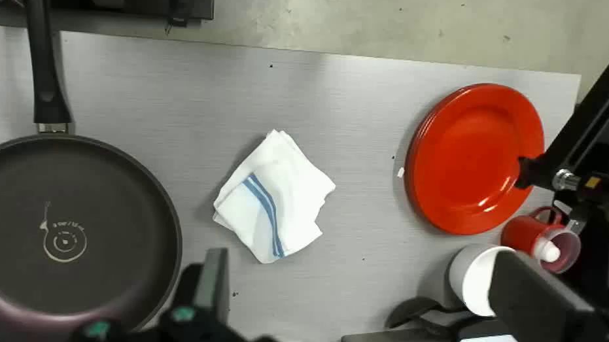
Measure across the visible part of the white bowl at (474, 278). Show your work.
Real size: about 11.7 cm
Edges: (466, 307), (487, 244)
Size in pixels = sqrt((487 - 466)^2 + (307 - 244)^2) = 66 px
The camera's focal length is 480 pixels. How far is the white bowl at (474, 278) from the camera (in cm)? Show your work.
Distance = focal length * real size / size in pixels = 480 * 11.7 / 66 = 85.1 cm
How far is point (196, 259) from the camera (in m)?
0.745
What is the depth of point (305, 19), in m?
1.576
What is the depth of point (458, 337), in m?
0.798
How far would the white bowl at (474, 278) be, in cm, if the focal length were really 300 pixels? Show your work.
Distance = focal length * real size / size in pixels = 300 * 11.7 / 66 = 53.2 cm
